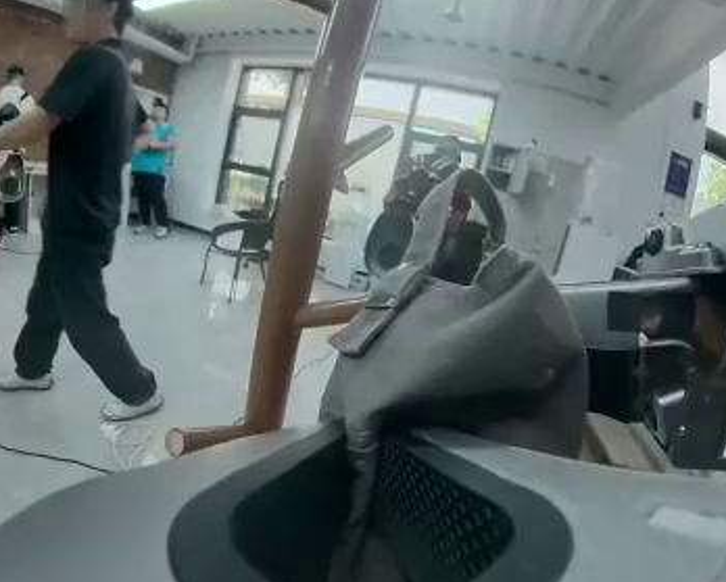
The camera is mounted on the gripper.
Depth to the fabric located at 439,351, please. Give it in feet. -> About 0.3 feet
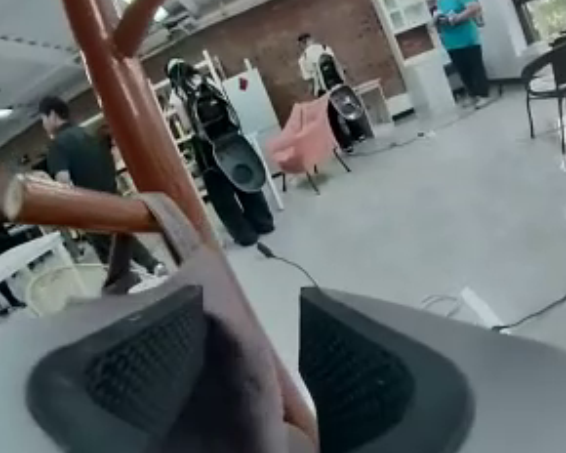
Depth to the spot at 403,28, please. Give it in feet. -> About 11.6 feet
